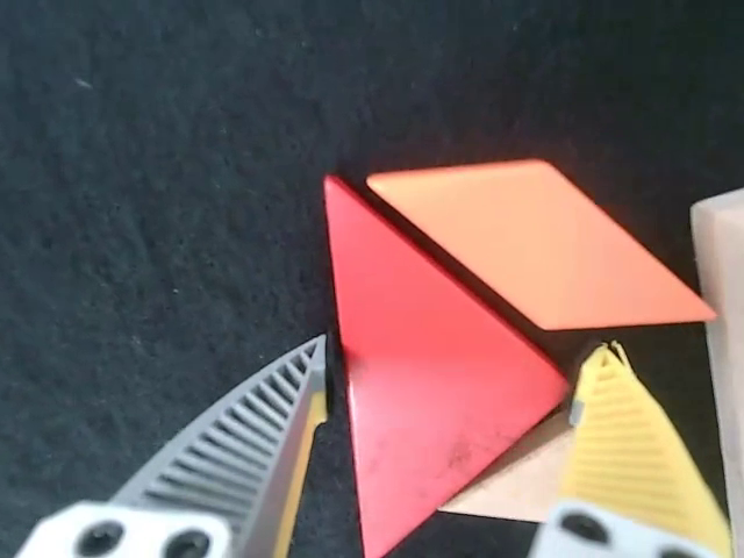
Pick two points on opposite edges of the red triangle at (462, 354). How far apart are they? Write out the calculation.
Physical size: about 3.8 cm
Edge pixels: (347, 368), (533, 347)
Apparent size = sqrt((533 - 347)^2 + (368 - 347)^2) = 187 px
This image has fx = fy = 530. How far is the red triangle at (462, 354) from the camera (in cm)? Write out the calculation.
Depth = focal length * physical size / apparent size = 530 * 3.8 / 187 = 10.8 cm
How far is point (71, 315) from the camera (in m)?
0.118
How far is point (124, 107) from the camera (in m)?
0.105
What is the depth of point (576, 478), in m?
0.088
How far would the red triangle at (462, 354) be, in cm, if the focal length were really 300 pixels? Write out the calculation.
Depth = focal length * physical size / apparent size = 300 * 3.8 / 187 = 6.1 cm
